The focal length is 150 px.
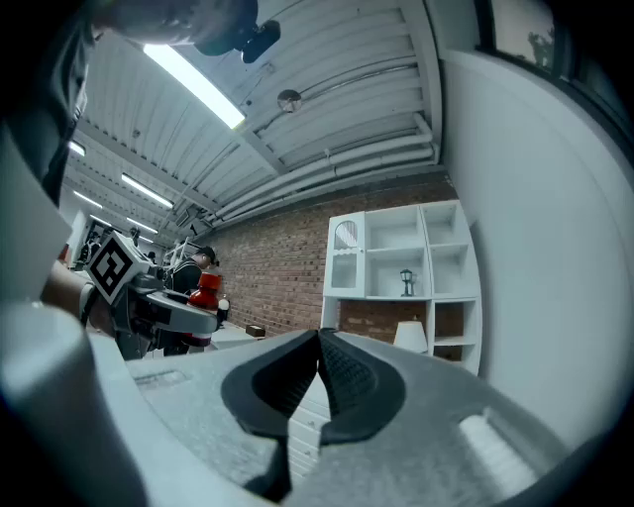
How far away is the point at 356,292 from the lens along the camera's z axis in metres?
0.952

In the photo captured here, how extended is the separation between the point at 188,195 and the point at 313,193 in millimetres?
2649

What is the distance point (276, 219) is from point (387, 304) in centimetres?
185.6

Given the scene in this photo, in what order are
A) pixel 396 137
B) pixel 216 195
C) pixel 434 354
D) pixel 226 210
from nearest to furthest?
1. pixel 434 354
2. pixel 396 137
3. pixel 226 210
4. pixel 216 195

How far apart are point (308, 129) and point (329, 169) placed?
0.543 m

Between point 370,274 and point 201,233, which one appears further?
point 201,233

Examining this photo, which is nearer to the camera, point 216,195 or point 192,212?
point 216,195

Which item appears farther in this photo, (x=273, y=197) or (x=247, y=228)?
(x=247, y=228)

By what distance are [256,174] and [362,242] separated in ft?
6.751

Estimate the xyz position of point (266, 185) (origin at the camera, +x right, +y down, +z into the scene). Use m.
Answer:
(-0.661, -0.889, 1.806)

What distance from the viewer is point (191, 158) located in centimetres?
176.0

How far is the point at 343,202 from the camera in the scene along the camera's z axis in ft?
5.559

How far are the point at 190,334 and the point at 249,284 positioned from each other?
2057 mm

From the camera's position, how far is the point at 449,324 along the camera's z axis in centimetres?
82.8

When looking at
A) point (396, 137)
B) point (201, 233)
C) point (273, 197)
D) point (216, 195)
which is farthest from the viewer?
point (201, 233)

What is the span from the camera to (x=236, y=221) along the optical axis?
2.869 metres

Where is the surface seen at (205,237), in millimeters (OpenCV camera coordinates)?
(-3154, -461, 3636)

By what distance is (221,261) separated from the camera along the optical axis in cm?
264.7

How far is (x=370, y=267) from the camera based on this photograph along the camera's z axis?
1155 millimetres

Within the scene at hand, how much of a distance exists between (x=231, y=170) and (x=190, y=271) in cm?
170.4

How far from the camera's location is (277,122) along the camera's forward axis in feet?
4.423

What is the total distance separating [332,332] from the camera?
0.102 metres

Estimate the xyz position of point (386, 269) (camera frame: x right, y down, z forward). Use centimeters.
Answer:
(56.0, 13.2, 114.0)
